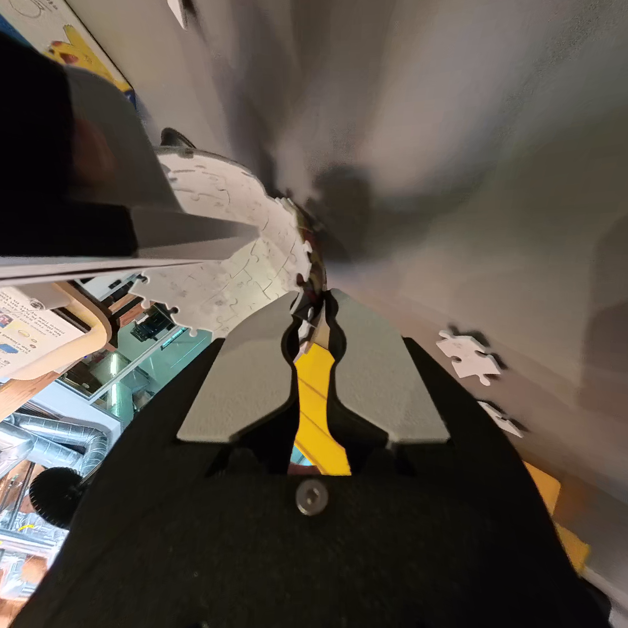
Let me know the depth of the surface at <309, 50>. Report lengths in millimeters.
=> It's roughly 88 millimeters from the lens.
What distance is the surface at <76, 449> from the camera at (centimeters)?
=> I'd estimate 306.9 centimeters.
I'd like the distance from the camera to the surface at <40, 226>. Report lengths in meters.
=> It's 0.060 meters away.
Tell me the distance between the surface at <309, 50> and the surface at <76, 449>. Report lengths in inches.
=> 173.0 inches or so.
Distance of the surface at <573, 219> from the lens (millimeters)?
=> 72 millimeters, roughly.
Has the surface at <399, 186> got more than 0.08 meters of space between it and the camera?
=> Yes
